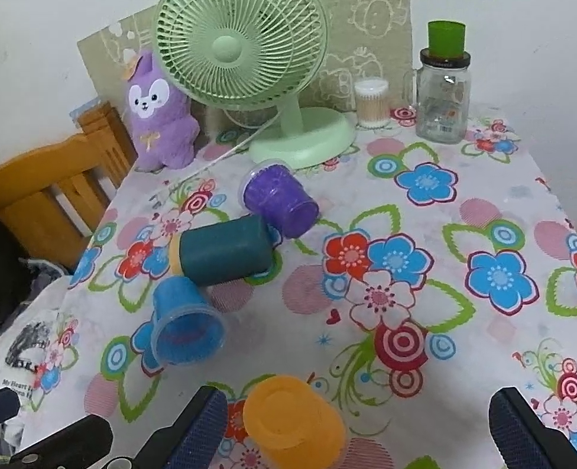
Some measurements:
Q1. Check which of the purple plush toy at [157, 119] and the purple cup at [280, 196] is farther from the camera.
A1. The purple plush toy

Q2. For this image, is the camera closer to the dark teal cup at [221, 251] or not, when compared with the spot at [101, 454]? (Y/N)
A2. N

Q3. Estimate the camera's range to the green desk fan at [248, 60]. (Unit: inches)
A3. 15.4in

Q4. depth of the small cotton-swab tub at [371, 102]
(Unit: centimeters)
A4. 55.1cm

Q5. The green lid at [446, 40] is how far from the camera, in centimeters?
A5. 41.4cm

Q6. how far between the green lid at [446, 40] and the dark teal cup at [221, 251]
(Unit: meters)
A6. 0.397m

